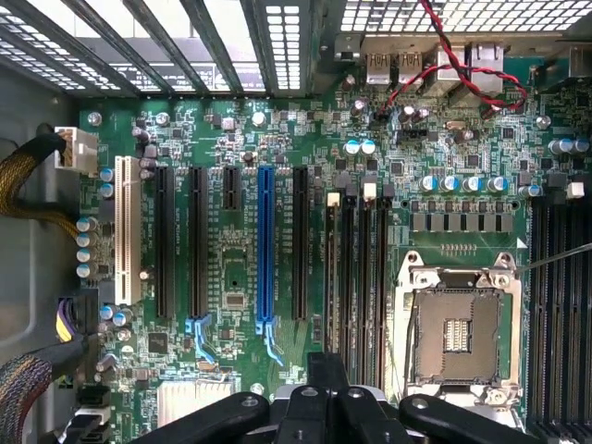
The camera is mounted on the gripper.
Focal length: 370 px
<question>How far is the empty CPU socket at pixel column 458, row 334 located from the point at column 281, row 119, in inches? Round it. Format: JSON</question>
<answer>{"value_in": 7}</answer>
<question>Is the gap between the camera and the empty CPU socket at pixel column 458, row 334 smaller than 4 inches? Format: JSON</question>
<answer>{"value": false}</answer>
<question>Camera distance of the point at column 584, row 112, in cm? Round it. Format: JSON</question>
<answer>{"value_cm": 22}</answer>
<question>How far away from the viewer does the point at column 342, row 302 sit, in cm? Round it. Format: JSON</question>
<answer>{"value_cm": 22}</answer>
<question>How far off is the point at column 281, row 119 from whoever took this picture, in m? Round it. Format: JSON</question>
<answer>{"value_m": 0.22}</answer>
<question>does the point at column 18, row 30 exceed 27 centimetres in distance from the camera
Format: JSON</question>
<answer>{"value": false}</answer>
